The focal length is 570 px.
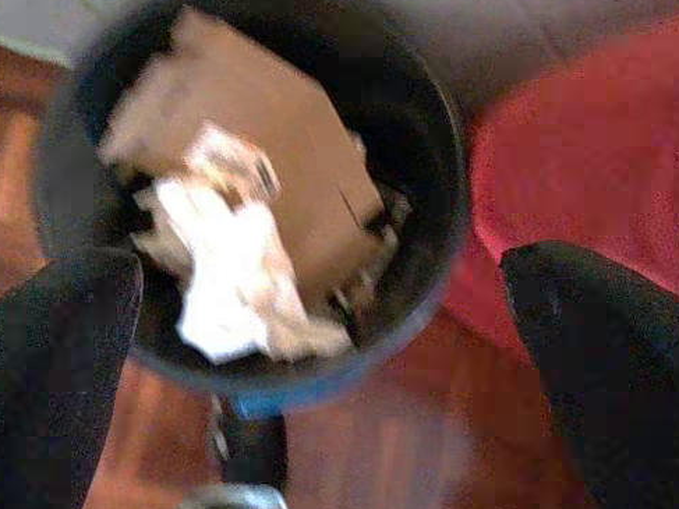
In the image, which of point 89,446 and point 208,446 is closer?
point 89,446

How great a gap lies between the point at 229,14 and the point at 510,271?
40.1 centimetres

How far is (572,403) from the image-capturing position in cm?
8.7

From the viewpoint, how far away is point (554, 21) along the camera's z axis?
0.402 metres

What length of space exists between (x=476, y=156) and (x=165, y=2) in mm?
259

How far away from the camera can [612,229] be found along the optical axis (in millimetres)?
263

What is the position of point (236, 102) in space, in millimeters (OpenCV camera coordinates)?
(-87, -128, 465)

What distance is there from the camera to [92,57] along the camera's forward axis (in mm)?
408

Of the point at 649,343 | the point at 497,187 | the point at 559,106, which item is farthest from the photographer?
the point at 497,187

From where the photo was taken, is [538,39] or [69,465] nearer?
[69,465]

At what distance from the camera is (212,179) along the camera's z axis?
48.1 cm

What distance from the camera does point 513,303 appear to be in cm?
10.1

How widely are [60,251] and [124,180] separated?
0.417 ft

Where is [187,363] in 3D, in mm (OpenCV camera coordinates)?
(-95, 68, 352)

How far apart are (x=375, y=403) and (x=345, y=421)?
0.040 meters

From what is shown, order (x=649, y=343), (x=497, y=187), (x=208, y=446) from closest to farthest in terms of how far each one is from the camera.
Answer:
(x=649, y=343) < (x=497, y=187) < (x=208, y=446)

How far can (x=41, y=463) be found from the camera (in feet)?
0.212

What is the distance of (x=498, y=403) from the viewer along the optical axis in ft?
2.163

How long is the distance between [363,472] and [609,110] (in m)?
0.507

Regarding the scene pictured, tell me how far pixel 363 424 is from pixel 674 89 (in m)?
0.504

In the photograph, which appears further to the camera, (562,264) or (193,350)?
(193,350)

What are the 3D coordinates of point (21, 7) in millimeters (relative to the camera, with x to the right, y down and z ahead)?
(-325, -252, 551)

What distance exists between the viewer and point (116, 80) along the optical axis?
1.438 feet
